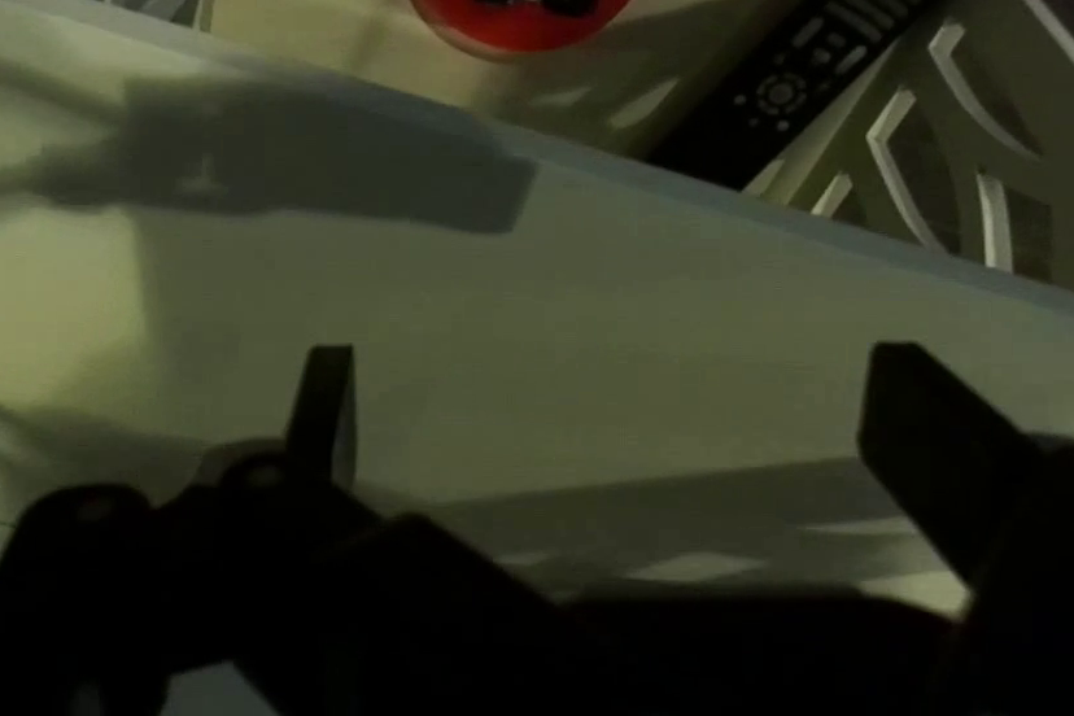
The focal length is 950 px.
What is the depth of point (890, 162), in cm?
50.6
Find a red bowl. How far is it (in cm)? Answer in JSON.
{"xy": [528, 22], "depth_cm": 49.2}
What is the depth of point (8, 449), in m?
0.315
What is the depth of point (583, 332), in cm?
25.6
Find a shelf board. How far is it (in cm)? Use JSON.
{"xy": [507, 300], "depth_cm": 25.2}
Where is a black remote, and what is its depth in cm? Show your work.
Position in the image: (793, 61)
Endpoints: (773, 28), (840, 94)
Size in pixels = sqrt((840 - 773)^2 + (94 - 28)^2) = 94 px
Physical size: about 5.3 cm
Depth = focal length * physical size / size in pixels = 950 * 5.3 / 94 = 53.6 cm
